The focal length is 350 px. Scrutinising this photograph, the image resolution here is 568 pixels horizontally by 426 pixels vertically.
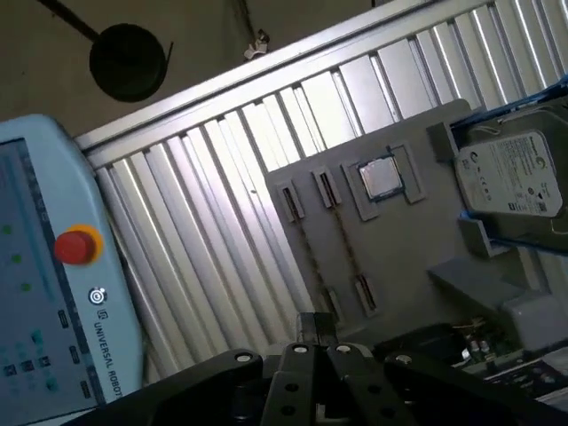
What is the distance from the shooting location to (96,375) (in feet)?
1.09

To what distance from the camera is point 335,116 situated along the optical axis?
0.34 m

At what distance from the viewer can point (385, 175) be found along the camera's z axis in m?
0.32

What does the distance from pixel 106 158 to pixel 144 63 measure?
36.73 inches

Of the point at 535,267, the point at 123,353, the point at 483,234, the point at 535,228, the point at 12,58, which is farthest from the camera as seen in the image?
the point at 12,58

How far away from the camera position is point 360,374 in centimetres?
9.7

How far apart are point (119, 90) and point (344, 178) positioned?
1056 mm

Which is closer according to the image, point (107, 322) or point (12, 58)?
point (107, 322)

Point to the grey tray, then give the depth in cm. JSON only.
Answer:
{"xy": [399, 257], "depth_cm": 34.1}

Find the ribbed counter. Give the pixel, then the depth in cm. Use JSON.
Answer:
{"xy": [205, 205], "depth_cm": 34.5}

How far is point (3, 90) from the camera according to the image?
114.4 centimetres

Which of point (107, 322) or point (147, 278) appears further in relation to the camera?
point (147, 278)

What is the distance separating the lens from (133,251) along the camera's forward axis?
0.35m

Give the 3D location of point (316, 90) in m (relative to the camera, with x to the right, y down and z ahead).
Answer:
(0.030, -0.121, 0.335)

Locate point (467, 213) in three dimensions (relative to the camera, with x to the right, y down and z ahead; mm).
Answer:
(175, -3, 334)

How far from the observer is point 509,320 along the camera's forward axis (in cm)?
21.4

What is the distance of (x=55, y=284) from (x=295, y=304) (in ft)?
0.74

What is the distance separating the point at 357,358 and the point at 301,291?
0.24m

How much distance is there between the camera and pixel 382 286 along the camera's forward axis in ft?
1.13
